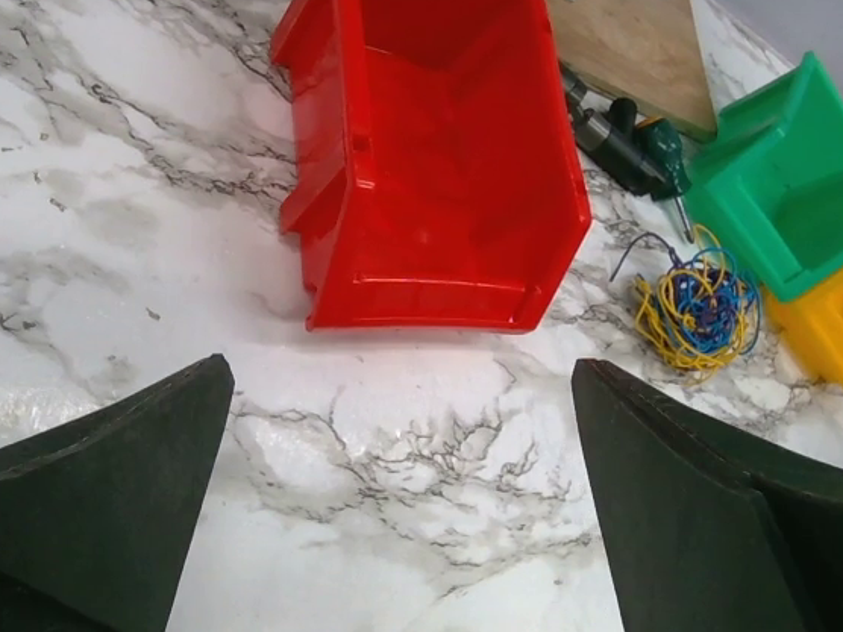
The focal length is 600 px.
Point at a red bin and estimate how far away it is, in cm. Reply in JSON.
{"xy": [437, 209], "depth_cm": 32.3}
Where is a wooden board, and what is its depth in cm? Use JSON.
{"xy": [626, 34], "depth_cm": 47.0}
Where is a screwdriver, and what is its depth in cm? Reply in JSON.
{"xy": [636, 172], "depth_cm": 41.2}
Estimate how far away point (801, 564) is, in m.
0.060
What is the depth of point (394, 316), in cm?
25.3
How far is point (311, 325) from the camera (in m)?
0.235
